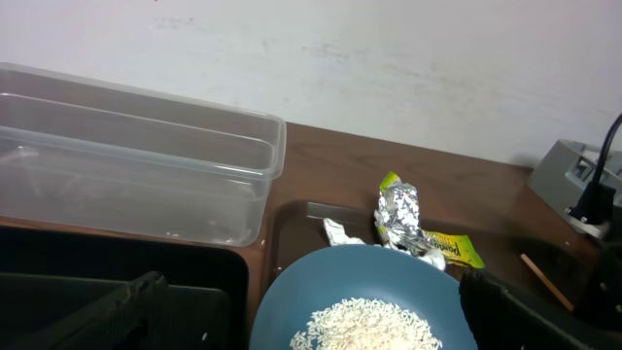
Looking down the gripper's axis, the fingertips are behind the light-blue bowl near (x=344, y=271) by 14.8 centimeters.
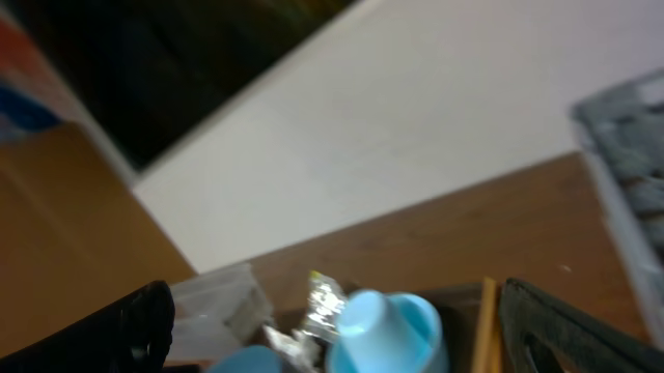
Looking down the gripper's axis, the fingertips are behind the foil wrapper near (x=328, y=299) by 28.7 centimeters.
